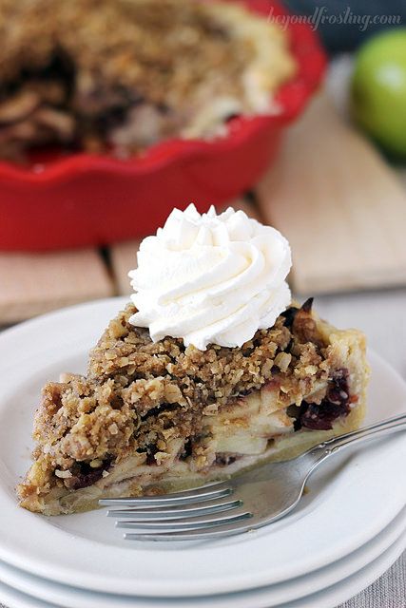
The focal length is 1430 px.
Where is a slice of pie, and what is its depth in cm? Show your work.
Position in the image: (189, 408)
Edges: (35, 454), (363, 360)
Apparent size = sqrt((363 - 35)^2 + (454 - 360)^2) = 341 px
Physical size: about 10.6 cm
Depth = focal length * physical size / apparent size = 1430 * 10.6 / 341 = 44.5 cm
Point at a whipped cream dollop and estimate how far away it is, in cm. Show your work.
Position in the image: (211, 278)
Edges: (131, 295), (291, 263)
Apparent size = sqrt((291 - 131)^2 + (295 - 263)^2) = 163 px
Physical size: about 5.1 cm
Depth = focal length * physical size / apparent size = 1430 * 5.1 / 163 = 44.7 cm
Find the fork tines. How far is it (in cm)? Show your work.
Position in the image: (181, 515)
Edges: (108, 515), (247, 511)
Apparent size = sqrt((247 - 108)^2 + (515 - 511)^2) = 139 px
Physical size: about 4.1 cm
Depth = focal length * physical size / apparent size = 1430 * 4.1 / 139 = 42.2 cm
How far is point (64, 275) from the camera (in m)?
0.601
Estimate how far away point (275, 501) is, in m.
0.434
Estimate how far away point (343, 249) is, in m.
0.628
